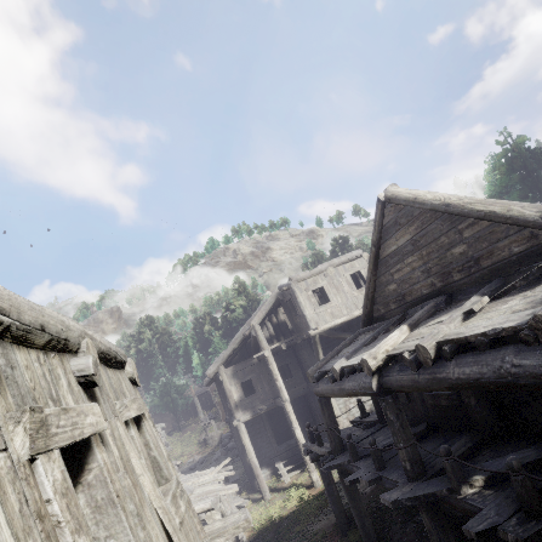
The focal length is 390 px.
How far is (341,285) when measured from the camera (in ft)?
67.6

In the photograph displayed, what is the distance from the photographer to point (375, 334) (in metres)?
10.9

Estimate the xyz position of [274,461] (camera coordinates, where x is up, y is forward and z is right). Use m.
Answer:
(-11.81, 23.29, 0.24)

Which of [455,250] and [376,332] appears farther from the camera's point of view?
[376,332]

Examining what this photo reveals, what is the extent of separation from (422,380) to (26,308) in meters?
6.31

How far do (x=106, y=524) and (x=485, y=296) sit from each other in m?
6.59

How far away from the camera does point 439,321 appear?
757 centimetres

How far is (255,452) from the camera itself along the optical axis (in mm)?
23553

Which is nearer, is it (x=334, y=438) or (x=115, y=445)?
(x=115, y=445)

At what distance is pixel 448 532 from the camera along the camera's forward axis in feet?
24.1

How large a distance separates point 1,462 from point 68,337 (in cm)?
163

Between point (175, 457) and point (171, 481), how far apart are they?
3817cm

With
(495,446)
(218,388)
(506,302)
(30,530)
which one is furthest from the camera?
(218,388)

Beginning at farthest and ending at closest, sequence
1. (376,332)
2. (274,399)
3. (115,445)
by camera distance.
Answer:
(274,399) > (376,332) > (115,445)

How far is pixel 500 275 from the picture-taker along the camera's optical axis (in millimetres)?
7503

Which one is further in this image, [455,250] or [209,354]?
[209,354]

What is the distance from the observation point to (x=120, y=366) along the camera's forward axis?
516cm

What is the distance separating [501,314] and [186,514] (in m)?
5.35

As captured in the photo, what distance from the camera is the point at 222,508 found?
1573 cm

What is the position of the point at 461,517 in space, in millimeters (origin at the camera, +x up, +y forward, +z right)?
(-6786, 10184, 5235)

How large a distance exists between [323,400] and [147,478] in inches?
367

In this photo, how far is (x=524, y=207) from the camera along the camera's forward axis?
22.0ft

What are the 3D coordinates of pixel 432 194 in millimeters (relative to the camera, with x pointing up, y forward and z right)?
(1657, 8634, 3578)
